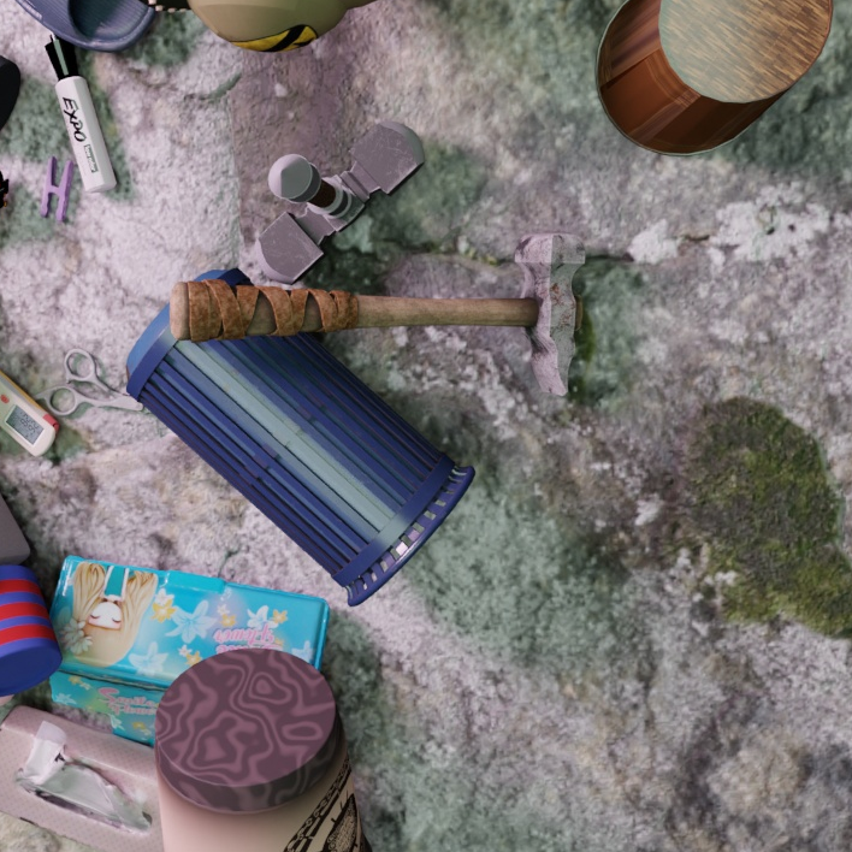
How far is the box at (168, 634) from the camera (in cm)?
91.3
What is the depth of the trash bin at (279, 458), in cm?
83.7
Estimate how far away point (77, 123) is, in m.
0.867
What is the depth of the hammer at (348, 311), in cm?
79.3
